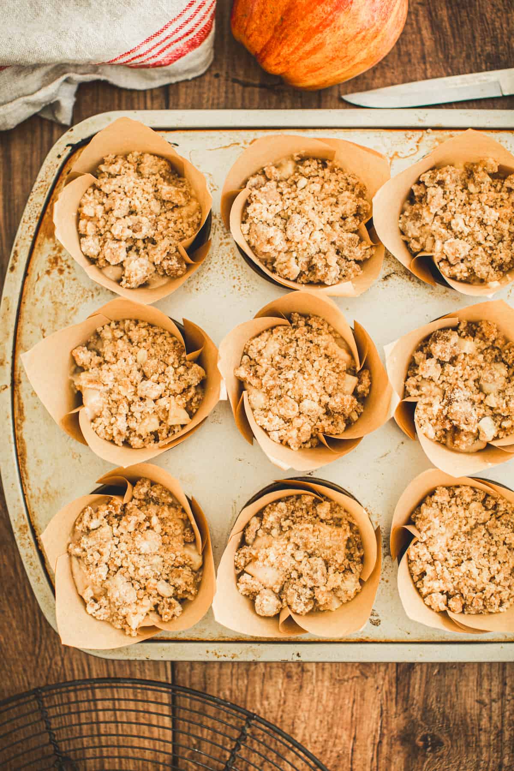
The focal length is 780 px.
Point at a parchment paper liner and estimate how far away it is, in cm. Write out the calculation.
Pixel: (69, 402)
Edge pixels: (31, 382), (217, 372)
Size in the image = √((217 − 31)² + (382 − 372)²) = 186 px
Physical size ≈ 8.9 cm
Distance from the camera = focal length × physical size / size in the image = 780 × 8.9 / 186 = 37.3 cm
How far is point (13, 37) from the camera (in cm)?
39.3
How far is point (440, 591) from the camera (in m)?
0.378
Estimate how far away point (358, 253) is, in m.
0.379
